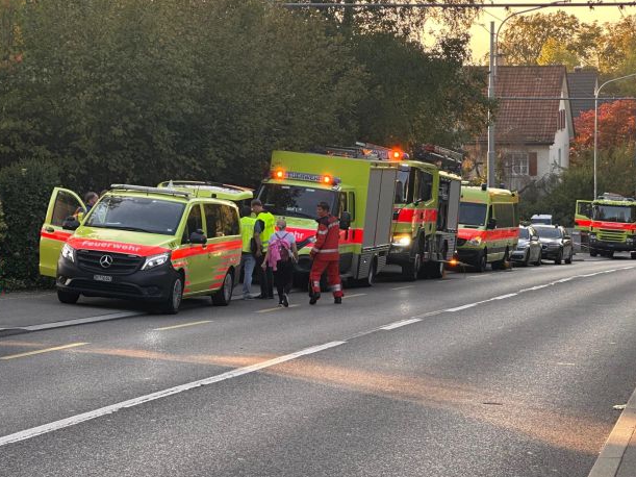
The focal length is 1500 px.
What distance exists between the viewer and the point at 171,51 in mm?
29463

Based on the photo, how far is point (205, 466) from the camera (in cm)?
900

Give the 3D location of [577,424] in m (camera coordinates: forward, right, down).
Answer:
(11.39, 1.97, 1.41)

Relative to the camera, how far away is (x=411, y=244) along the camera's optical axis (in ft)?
119

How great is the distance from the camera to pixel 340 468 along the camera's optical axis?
9.08 metres

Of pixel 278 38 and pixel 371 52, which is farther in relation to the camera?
pixel 371 52

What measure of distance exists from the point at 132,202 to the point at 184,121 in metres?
8.20

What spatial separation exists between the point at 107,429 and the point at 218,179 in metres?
24.0

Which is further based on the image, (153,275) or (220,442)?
(153,275)

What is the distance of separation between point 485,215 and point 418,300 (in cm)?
1849

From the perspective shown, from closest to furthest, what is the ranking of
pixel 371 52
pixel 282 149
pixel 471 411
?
pixel 471 411, pixel 282 149, pixel 371 52

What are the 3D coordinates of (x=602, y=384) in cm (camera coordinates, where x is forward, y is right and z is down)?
(1421, 269, 139)

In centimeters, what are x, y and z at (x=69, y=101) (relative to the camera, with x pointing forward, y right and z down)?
(2838, -472, -259)

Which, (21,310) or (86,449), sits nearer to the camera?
(86,449)

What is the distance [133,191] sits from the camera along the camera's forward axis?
77.5 ft

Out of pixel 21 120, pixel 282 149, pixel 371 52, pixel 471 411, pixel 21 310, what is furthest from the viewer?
pixel 371 52

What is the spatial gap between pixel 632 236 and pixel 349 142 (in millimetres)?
31241

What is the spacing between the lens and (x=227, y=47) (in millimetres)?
33325

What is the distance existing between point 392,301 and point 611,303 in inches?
170

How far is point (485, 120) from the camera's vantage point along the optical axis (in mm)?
52580

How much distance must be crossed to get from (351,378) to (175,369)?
67.4 inches

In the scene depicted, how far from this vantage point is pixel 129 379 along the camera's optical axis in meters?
13.3

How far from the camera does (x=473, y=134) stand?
2182 inches
